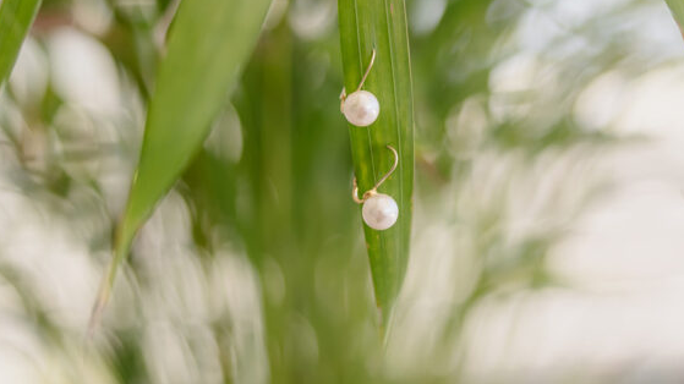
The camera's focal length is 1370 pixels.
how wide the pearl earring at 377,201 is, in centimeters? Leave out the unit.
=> 0.9
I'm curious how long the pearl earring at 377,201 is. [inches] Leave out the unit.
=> 0.7
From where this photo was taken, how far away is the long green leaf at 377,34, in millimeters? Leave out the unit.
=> 289
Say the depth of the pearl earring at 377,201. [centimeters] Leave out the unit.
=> 28.3
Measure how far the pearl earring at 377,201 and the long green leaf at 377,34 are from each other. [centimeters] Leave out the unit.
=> 3.5
